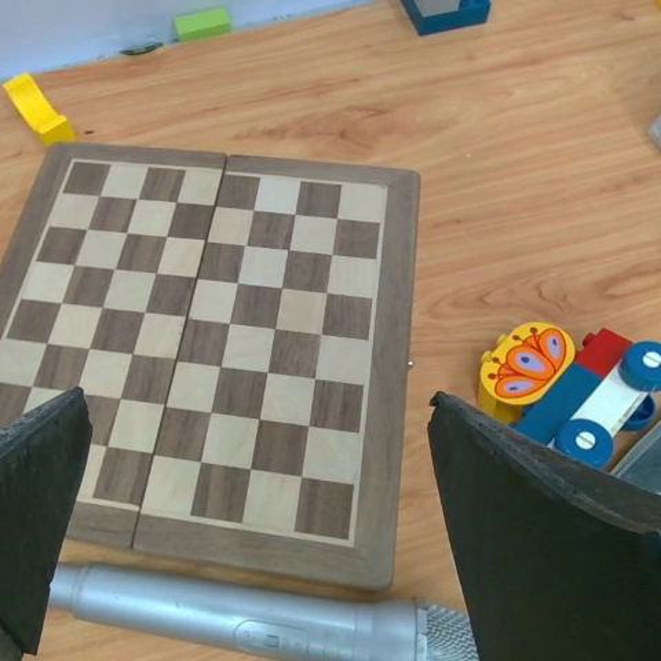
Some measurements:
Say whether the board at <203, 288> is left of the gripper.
yes
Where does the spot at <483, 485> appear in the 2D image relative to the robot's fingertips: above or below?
below
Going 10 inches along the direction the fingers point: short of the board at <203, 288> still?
no
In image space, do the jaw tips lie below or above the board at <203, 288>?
below
